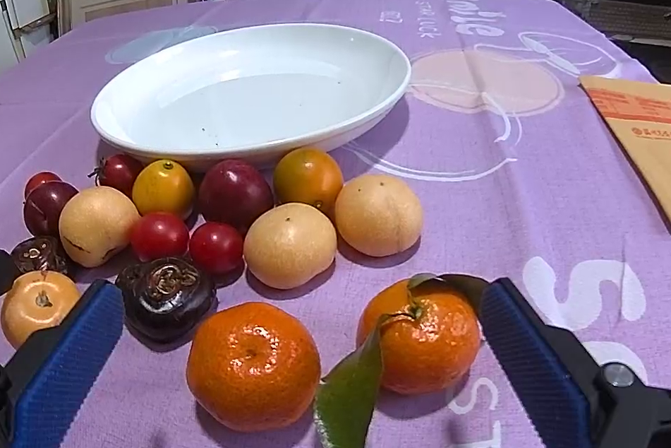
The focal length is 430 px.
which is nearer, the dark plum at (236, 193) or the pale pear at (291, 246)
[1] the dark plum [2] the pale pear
[2]
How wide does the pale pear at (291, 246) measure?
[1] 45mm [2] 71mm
[1]
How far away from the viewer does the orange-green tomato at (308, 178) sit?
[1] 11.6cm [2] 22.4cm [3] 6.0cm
[2]
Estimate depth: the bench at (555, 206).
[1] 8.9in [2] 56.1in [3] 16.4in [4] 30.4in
[1]
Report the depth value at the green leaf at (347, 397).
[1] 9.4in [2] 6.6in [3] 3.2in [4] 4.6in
[4]
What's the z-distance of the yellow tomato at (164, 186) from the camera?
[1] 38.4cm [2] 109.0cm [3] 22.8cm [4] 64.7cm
[3]
